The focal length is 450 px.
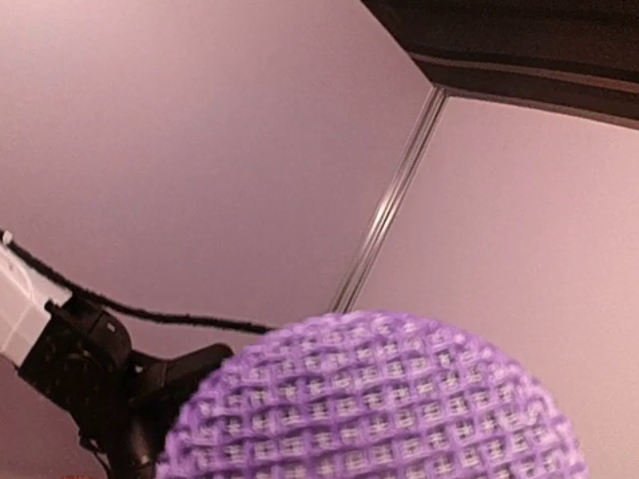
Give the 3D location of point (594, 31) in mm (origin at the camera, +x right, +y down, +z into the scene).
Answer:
(1478, -1136, 1966)

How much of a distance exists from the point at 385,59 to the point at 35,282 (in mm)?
742

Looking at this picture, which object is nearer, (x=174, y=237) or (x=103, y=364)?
(x=103, y=364)

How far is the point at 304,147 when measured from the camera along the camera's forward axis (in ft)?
2.496

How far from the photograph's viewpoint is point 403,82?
0.868m

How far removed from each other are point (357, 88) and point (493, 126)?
27.7 centimetres

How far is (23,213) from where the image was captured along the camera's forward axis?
1.642 ft

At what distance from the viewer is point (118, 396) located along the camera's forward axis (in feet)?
0.880

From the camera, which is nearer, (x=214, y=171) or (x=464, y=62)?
(x=214, y=171)

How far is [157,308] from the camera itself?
663mm

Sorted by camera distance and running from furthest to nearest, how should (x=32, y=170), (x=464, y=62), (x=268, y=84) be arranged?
1. (x=464, y=62)
2. (x=268, y=84)
3. (x=32, y=170)

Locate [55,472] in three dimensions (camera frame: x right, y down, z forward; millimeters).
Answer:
(-440, 381, 593)

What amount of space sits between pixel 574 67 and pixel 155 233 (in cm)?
234.4

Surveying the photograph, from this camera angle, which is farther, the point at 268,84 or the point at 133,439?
the point at 268,84

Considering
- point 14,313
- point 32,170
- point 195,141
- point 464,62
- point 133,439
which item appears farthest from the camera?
point 464,62

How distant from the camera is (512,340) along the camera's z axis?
2.235ft

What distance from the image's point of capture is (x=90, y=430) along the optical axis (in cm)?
25.9

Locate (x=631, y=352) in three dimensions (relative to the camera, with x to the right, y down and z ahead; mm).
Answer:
(459, 170, 546)

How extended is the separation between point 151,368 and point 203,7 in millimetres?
495

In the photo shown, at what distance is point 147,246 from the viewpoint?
0.629m

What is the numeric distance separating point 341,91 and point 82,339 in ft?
2.110

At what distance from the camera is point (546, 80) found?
7.333ft

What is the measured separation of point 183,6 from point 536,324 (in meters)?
0.715
